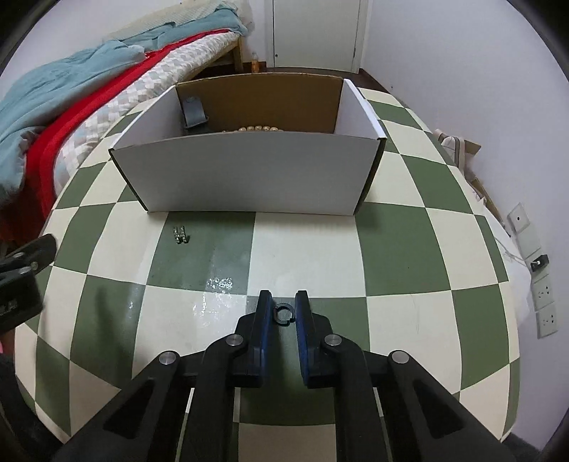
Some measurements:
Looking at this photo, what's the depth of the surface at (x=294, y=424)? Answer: 3.5 in from the camera.
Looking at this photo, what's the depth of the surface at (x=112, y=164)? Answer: 8.1 in from the camera.
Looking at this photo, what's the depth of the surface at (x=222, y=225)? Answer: 6.1 in from the camera.
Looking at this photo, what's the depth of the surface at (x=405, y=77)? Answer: 37.0 in from the camera.
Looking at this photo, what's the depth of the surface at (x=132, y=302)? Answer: 4.8 in from the camera.
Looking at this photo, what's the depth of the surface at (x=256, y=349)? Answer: 2.9 in from the camera.
